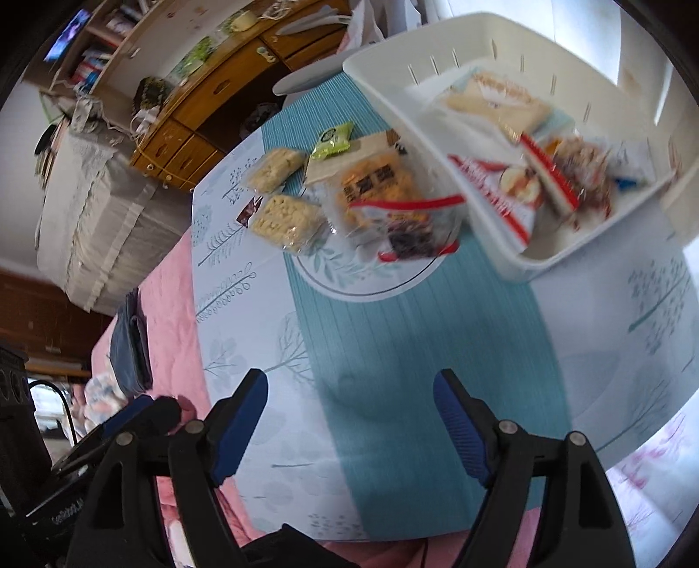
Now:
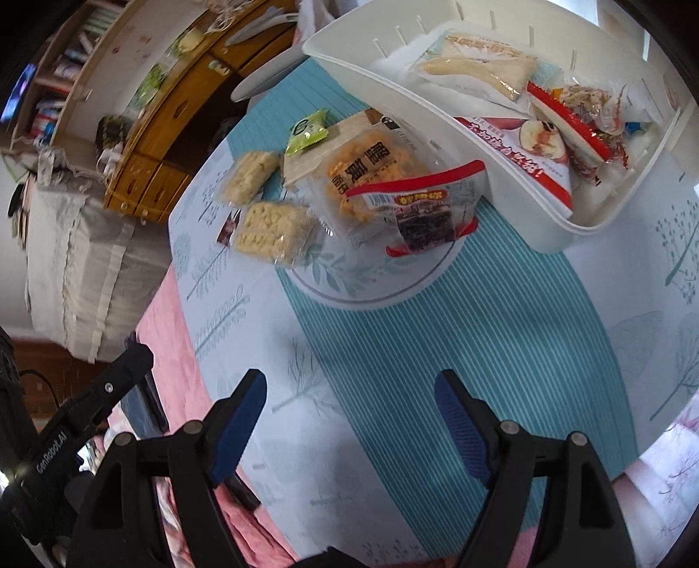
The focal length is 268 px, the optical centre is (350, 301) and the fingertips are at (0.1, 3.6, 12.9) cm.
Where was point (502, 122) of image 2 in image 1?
[489, 165]
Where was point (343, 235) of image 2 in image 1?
[344, 236]
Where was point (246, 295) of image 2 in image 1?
[253, 271]
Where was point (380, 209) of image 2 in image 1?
[374, 221]
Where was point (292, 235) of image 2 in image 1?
[302, 228]
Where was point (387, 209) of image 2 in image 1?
[380, 221]
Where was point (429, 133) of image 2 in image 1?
[430, 163]
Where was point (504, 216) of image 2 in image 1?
[480, 244]
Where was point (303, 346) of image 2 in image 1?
[293, 323]
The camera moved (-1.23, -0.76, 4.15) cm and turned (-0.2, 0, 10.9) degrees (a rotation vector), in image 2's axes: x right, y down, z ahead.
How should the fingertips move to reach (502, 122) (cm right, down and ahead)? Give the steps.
Match in image 1: (489, 165)
Lens distortion: too large to triangulate
Depth ≈ 12.1 cm
Right of the camera ≈ 9.6 cm
Down from the camera ≈ -11.4 cm
Offset = (right, down, depth) - fingertips = (9.6, -11.4, 12.1) - (0.1, 3.6, 12.9) = (9.5, -15.0, -0.8) cm
Would closing now pinch that exact spot? no
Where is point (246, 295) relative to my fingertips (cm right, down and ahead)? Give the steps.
Match in image 1: (253, 271)
Lens distortion: small
Corrected for the turn = (253, 271) rotated by (0.2, 0, -10.9) degrees = (249, 289)
Shift in y = 289 - 295 = -6 px, too small to triangulate
Depth ≈ 30.2 cm
Right of the camera ≈ -12.4 cm
Down from the camera ≈ -0.7 cm
Offset = (right, down, depth) - fingertips = (-12.4, -0.7, 30.2) - (0.1, 3.6, 12.9) = (-12.5, -4.3, 17.3) cm
Would closing now pinch that exact spot? no
